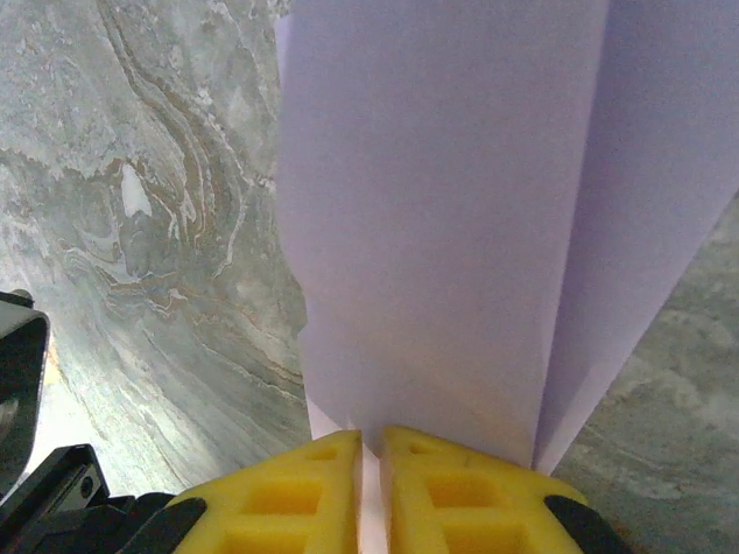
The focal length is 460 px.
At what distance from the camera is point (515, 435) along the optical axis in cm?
7.5

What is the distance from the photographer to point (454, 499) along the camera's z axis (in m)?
0.071

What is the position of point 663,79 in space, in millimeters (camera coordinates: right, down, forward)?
(33, -22, 51)

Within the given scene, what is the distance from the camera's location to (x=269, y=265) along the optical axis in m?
0.108

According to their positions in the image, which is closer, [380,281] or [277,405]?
[380,281]

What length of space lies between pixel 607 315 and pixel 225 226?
9.1cm

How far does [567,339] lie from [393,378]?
0.120 ft

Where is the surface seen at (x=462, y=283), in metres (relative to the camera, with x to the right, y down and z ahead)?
(0.015, 0.001, 0.076)

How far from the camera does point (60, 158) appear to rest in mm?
192

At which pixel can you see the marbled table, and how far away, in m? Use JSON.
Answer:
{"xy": [150, 231], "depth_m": 0.148}

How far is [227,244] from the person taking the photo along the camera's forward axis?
11.9 cm

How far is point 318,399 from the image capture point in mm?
108

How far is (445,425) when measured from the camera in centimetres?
8.4

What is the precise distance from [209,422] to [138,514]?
0.040 meters

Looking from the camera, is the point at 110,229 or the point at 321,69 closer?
the point at 321,69

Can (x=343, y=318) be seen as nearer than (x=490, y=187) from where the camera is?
No

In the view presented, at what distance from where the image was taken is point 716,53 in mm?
47

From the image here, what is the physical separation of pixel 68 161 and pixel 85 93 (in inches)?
1.60
